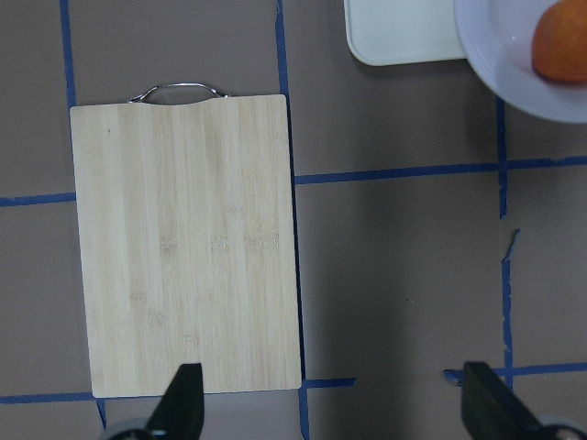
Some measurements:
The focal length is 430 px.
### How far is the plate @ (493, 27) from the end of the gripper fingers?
38.4 centimeters

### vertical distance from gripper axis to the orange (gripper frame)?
18.5 centimeters up

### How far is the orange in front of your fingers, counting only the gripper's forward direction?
21.9 centimeters

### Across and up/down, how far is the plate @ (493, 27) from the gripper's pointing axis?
17.3 centimeters right, 21.3 centimeters up

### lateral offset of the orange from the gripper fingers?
20.7 centimeters right

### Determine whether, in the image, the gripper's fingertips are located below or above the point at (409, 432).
above

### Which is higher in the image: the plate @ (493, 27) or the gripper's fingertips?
the plate @ (493, 27)

